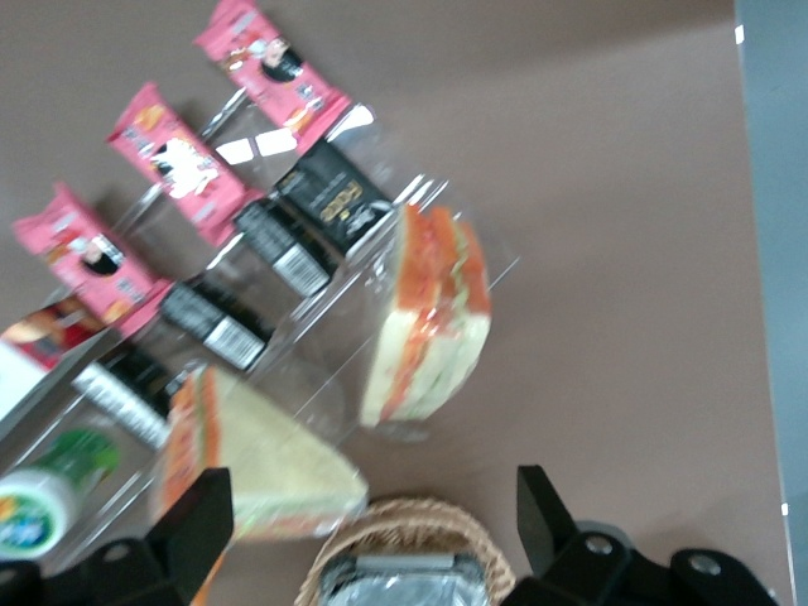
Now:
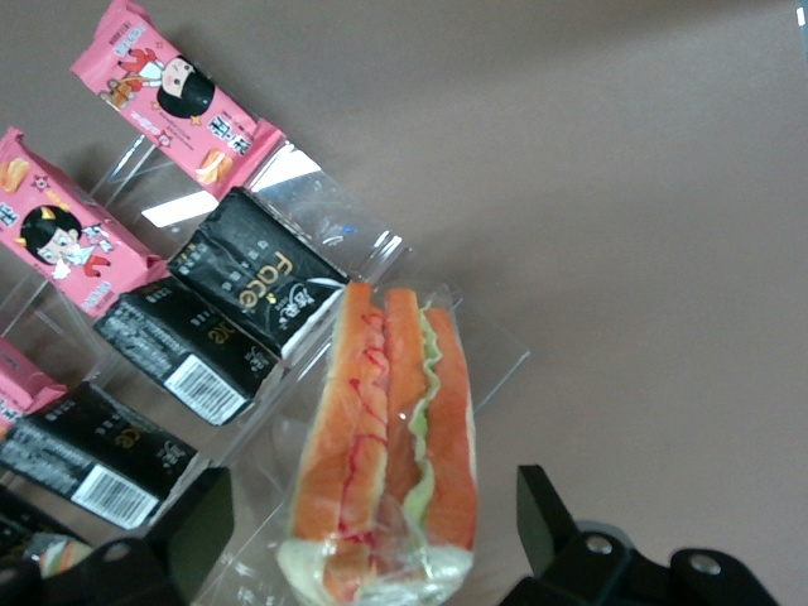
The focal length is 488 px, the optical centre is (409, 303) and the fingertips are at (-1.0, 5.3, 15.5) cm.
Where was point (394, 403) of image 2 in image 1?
[441, 264]
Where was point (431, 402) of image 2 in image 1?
[463, 263]
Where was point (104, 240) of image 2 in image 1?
[213, 170]
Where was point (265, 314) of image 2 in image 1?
[338, 226]
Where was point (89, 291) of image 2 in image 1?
[199, 207]
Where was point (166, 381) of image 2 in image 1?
[274, 264]
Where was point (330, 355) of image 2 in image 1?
[393, 246]
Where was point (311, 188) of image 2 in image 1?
[370, 141]
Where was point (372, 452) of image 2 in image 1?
[432, 282]
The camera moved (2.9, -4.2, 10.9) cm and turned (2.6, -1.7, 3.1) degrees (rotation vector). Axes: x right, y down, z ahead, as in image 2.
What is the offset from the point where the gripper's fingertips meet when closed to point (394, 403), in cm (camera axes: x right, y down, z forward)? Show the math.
In image 1: (441, 264)
Lens distortion: small
With the camera's turn undone = (441, 264) rotated by (-2.6, 1.7, -3.1) degrees = (454, 284)
Shift in y = 284 - 403 = -119 px
Pixels from centre = 284 - 303 = -19 px
Depth = (focal length × move down - pixels from centre × move ahead) / shift = (488 × (-4.2) - (-19) × 10.9) / (-119) = (-2049.6 - (-207.1)) / (-119) = -1842.5 / (-119) = 15.5 cm
Right of the camera = (x - centre x) × depth / focal length = (394 - 409) × 15.5 / 488 = -0.5 cm
Down from the camera = (y - centre y) × depth / focal length = (403 - 303) × 15.5 / 488 = 3.2 cm
From the fingertips = (right, down, depth) - fingertips = (-0.5, 3.2, 15.5) - (-1.0, 5.3, 15.5) = (0.5, -2.1, 0.0) cm
Between the fingers? no
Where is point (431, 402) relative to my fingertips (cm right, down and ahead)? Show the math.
In image 1: (463, 263)
Lens distortion: small
With the camera's turn undone = (463, 263) rotated by (-2.6, 1.7, -3.1) degrees = (476, 282)
Shift in y = 282 - 402 = -120 px
Pixels from centre = 282 - 303 = -21 px
Depth = (focal length × move down - pixels from centre × move ahead) / shift = (488 × (-4.2) - (-21) × 10.9) / (-120) = (-2049.6 - (-228.9)) / (-120) = -1820.7 / (-120) = 15.2 cm
Right of the camera = (x - centre x) × depth / focal length = (431 - 409) × 15.2 / 488 = 0.7 cm
Down from the camera = (y - centre y) × depth / focal length = (402 - 303) × 15.2 / 488 = 3.1 cm
From the fingertips = (right, down, depth) - fingertips = (0.7, 3.1, 15.2) - (-1.0, 5.3, 15.5) = (1.7, -2.2, -0.3) cm
Between the fingers? no
